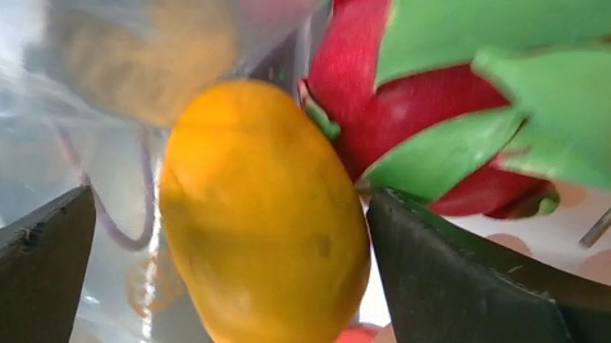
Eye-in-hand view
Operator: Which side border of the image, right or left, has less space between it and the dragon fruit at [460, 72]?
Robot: Right
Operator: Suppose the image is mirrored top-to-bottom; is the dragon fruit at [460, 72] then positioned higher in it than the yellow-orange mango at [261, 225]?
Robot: No
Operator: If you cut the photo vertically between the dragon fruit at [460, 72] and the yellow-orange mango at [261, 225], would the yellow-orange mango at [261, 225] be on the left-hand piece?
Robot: Yes
